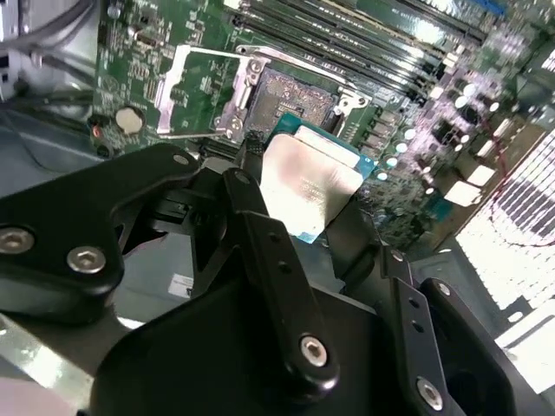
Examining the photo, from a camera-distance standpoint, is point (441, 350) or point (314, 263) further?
point (314, 263)

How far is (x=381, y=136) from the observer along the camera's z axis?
271 mm

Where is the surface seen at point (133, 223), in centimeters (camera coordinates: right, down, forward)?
(-3.8, 0.5, 9.2)

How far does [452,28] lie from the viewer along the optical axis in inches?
8.86

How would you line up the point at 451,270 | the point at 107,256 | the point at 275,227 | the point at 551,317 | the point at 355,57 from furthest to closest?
the point at 451,270, the point at 355,57, the point at 551,317, the point at 275,227, the point at 107,256

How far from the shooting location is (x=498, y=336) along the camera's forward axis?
8.15 inches

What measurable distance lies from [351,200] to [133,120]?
193 mm

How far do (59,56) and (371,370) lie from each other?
30.0 cm

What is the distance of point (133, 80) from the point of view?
25.2cm

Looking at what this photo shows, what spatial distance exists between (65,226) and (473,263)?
272mm

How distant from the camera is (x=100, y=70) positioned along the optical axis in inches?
9.78

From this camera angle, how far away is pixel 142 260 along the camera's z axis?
22.2 cm

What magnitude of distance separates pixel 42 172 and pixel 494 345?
28.4 cm

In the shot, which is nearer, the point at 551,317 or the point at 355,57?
the point at 551,317

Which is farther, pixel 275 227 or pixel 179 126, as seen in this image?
pixel 179 126

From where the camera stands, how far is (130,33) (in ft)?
0.73

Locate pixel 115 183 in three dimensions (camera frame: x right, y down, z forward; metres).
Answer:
(-0.038, -0.005, 0.082)

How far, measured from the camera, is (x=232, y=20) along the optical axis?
0.22 meters

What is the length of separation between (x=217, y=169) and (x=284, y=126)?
0.04 m

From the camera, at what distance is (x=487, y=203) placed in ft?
0.87

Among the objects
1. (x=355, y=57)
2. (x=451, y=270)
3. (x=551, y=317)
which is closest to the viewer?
(x=551, y=317)

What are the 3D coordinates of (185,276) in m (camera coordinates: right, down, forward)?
(-0.059, 0.046, 0.223)

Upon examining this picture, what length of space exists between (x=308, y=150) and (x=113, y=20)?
0.18 meters
